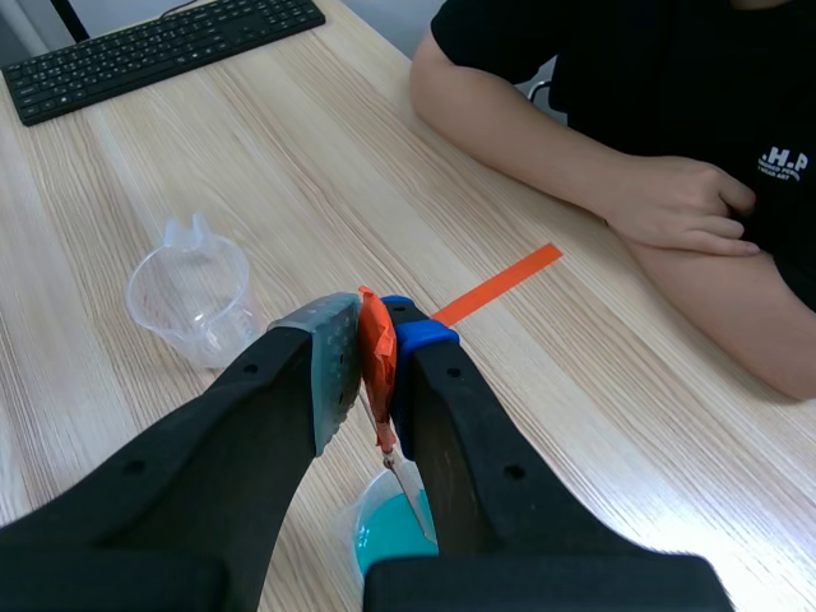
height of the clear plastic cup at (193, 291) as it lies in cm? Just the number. 8.9
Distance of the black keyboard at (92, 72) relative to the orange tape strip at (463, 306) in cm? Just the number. 58.7
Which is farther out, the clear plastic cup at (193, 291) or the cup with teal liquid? clear plastic cup
